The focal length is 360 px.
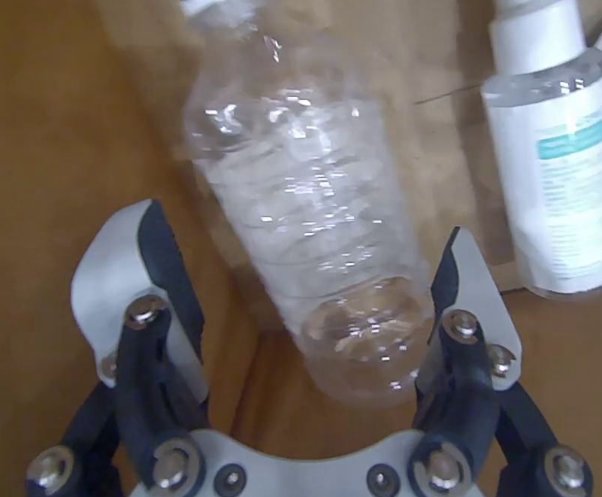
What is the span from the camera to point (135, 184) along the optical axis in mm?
151

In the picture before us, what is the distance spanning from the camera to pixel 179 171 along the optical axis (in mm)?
176

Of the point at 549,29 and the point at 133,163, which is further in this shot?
the point at 133,163

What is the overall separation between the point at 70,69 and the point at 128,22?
0.034 m

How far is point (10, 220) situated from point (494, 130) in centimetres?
15.7

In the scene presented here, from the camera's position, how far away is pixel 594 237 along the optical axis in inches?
4.67

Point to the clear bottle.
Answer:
(294, 150)

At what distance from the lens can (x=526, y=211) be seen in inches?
4.93

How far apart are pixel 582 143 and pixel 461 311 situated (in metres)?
0.068

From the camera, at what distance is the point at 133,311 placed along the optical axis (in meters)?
0.082

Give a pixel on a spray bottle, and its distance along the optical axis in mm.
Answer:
(556,150), 107 mm

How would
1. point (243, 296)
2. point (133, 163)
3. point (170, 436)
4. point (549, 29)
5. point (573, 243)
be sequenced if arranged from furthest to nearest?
point (243, 296)
point (133, 163)
point (573, 243)
point (549, 29)
point (170, 436)

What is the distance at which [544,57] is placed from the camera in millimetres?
99

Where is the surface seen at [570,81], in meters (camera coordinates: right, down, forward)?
(0.079, -0.049, 0.098)

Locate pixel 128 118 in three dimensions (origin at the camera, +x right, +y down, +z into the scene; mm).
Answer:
(-74, -56, 151)

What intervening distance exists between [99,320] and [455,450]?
0.078m

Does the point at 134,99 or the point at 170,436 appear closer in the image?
the point at 170,436

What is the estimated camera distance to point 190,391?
8.5cm

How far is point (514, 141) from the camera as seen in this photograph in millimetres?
114
